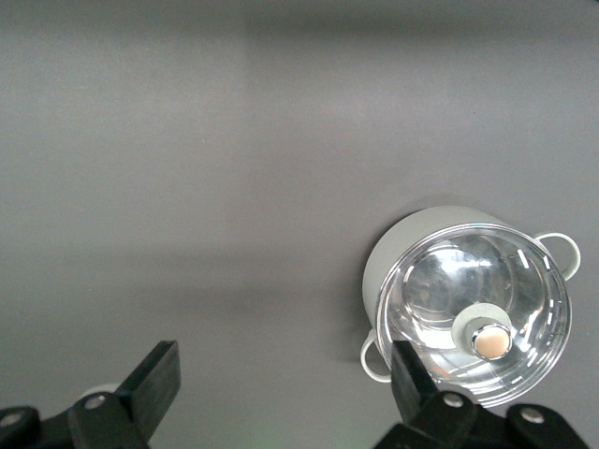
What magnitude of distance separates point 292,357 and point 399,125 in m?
0.412

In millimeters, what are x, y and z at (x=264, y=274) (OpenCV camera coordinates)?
(-60, 78, 585)

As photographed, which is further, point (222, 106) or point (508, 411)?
point (222, 106)

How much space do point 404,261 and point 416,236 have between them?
37mm

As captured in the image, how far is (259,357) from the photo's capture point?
0.614 metres

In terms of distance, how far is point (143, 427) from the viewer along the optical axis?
12.0 cm

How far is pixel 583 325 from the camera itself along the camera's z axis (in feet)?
1.923

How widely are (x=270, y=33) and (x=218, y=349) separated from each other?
50.5 cm

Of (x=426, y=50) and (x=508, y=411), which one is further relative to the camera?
(x=426, y=50)

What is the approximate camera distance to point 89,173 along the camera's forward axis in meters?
0.560

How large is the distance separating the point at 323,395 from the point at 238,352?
16.6 centimetres

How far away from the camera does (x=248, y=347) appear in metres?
0.611

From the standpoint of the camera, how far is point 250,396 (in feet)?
2.066

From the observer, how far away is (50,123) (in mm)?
546

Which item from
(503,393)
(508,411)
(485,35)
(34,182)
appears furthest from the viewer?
(34,182)

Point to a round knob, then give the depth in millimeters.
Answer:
[491,342], 392 millimeters

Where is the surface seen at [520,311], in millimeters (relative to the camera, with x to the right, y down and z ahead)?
(315, 124, 518)

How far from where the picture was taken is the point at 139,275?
0.591 metres
